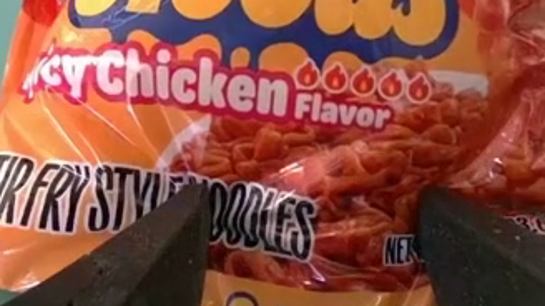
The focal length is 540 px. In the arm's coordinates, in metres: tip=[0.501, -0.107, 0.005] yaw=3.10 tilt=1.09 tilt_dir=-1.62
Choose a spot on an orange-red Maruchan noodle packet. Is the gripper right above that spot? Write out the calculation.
Orange-red Maruchan noodle packet: at (296, 97)
Where the gripper would land: (316, 210)
Offset right in the image: about -0.004 m
Offset up in the image: about 0.011 m
Image right, in the arm's axes = (cos(yaw), sin(yaw)) = (cos(3.10), sin(3.10)) = (-0.999, 0.042)
Image up, in the arm's axes = (-sin(yaw), cos(yaw)) = (-0.042, -0.999)
Move = offset right * image right + offset up * image up = -0.004 * (-0.999, 0.042) + 0.011 * (-0.042, -0.999) = (0.004, -0.011) m
New position = tip + move = (0.501, -0.107) + (0.004, -0.011) = (0.505, -0.118) m
Distance to move = sqrt(0.004^2 + (-0.011)^2) = 0.012 m
Lined up (within 0.02 m)? 0.012 < 0.02, so yes
